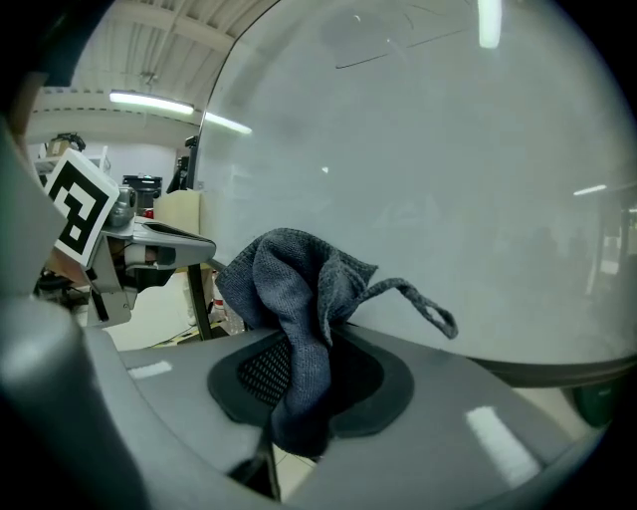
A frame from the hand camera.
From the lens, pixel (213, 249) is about 18.4 cm away.
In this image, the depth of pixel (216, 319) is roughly 109.5 cm.
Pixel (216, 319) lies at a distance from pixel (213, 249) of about 128.3 cm.
